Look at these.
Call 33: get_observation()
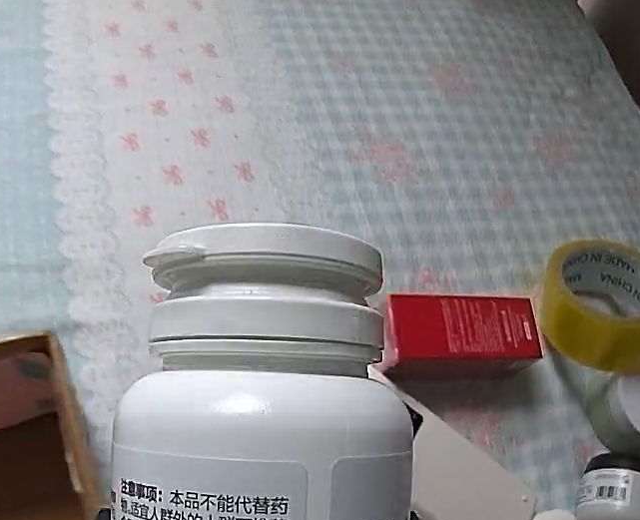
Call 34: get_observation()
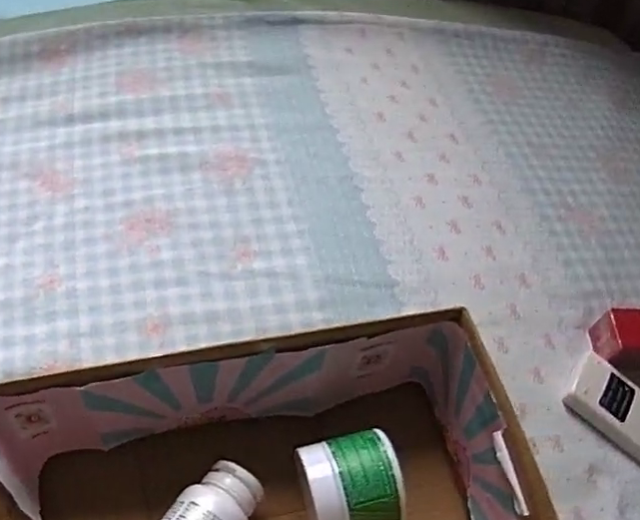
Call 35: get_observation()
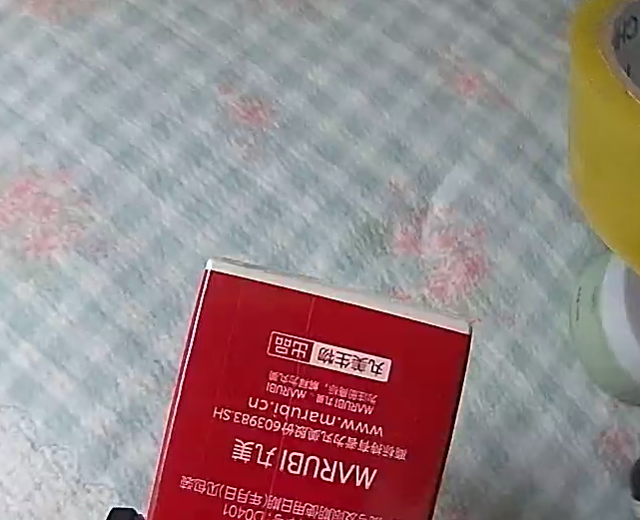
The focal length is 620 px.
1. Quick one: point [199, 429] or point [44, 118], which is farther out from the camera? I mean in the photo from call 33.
Point [44, 118].
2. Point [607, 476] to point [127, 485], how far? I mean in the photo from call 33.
~35.7cm.
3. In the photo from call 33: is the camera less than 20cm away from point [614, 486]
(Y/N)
N.
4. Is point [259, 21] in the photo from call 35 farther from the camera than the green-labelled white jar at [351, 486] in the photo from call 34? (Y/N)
N.
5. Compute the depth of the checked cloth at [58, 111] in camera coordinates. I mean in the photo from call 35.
~24.7cm.
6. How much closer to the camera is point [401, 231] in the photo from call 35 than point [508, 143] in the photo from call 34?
41.8cm.
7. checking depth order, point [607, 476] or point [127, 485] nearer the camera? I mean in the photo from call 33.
Point [127, 485].
